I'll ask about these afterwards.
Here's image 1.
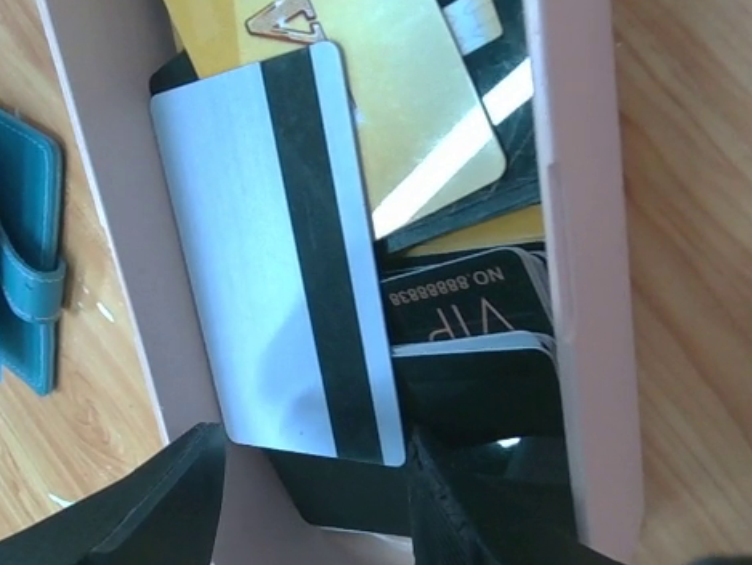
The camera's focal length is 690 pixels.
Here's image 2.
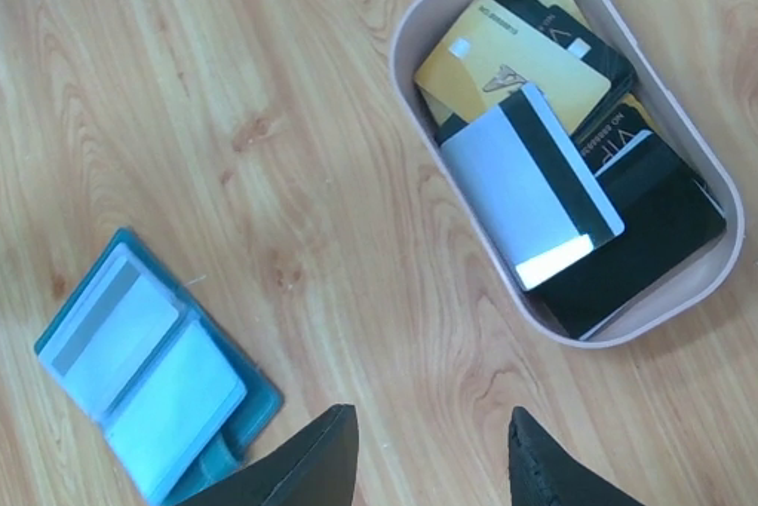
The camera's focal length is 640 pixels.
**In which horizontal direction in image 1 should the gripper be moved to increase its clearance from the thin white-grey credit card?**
Right.

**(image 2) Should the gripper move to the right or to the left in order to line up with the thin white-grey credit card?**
Right.

